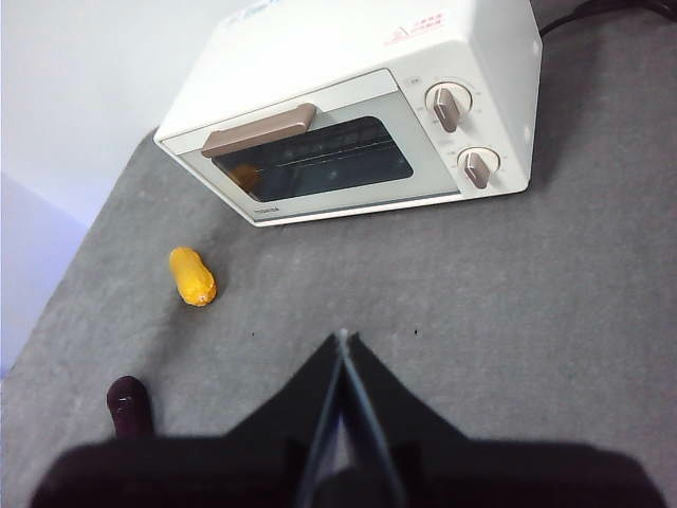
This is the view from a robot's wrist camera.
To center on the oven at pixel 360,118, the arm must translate right.
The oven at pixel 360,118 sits 16.7 in from the camera.
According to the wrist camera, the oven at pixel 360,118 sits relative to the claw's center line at 1.2 in up.
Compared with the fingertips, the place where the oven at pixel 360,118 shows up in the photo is higher.
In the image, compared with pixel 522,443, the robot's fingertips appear higher.
